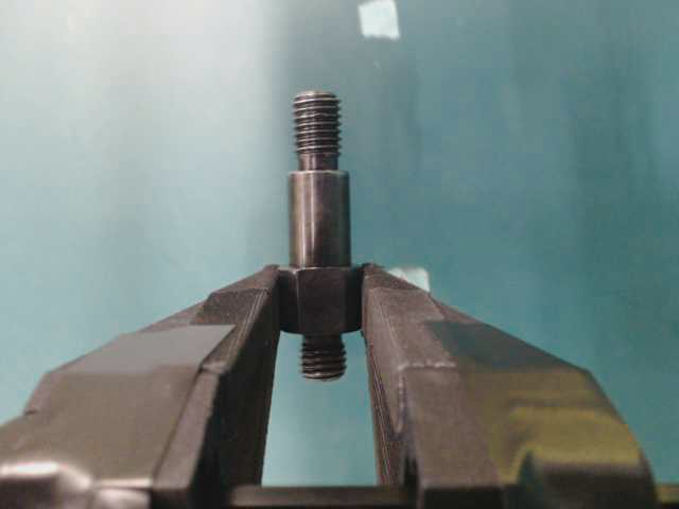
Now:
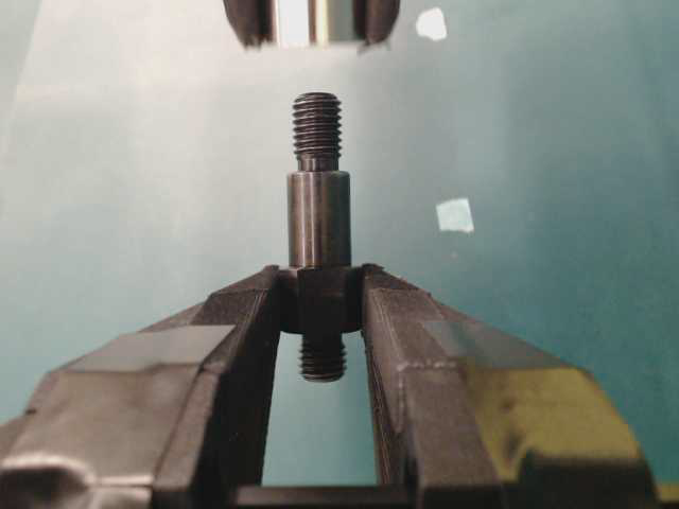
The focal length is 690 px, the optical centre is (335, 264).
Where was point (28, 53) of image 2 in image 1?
out of view
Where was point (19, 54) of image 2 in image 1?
out of view
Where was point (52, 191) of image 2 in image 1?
out of view
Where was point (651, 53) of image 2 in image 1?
out of view
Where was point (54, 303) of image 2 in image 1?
out of view
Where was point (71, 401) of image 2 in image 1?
on the gripper
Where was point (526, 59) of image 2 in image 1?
out of view
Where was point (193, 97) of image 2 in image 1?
out of view
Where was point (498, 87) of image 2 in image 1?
out of view
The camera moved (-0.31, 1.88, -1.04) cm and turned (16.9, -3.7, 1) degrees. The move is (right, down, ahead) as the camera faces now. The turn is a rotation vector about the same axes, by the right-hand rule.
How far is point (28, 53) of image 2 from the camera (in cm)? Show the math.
In image 1: out of view, so can't triangulate
Estimated depth: about 22.9 cm
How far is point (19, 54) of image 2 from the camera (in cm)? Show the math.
In image 1: out of view, so can't triangulate
Estimated depth: about 23.0 cm
